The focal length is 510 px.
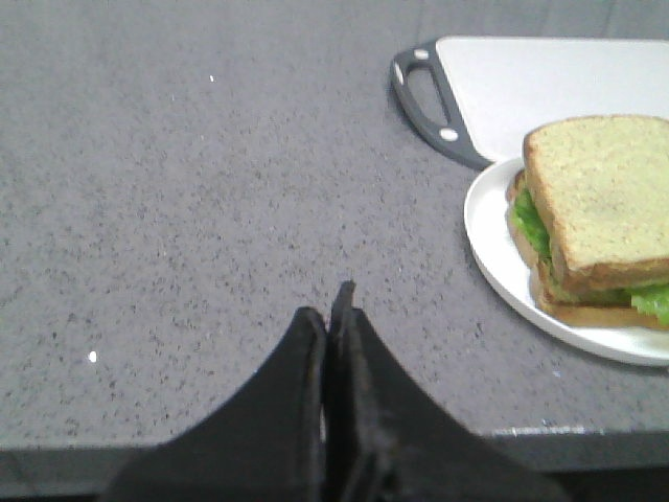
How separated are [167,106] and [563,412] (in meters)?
0.398

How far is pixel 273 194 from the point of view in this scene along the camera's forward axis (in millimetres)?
384

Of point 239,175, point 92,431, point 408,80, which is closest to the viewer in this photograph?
point 92,431

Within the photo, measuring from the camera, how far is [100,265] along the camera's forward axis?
326 millimetres

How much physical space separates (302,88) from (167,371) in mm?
322

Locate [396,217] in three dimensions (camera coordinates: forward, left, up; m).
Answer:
(0.370, -0.044, 0.008)

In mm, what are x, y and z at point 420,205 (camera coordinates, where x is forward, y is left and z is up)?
(380, -63, 16)

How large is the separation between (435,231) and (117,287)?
21.0 centimetres

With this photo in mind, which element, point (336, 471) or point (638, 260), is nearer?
point (336, 471)

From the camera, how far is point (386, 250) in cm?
34.4

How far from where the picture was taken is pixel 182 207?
0.369 meters

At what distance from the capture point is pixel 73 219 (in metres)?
0.357

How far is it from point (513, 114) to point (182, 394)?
372 millimetres

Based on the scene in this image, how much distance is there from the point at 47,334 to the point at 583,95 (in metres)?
0.492

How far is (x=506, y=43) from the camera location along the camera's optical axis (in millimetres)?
588

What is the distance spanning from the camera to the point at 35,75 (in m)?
0.504

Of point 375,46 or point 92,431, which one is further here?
point 375,46

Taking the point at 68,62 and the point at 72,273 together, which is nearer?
the point at 72,273

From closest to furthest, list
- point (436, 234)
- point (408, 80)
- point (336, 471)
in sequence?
point (336, 471), point (436, 234), point (408, 80)

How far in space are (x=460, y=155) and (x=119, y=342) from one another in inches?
11.29

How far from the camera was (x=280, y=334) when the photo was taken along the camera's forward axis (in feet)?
0.959

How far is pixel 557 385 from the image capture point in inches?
10.81

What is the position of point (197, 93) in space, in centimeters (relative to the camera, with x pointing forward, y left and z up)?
(49.1, 13.2, 12.8)
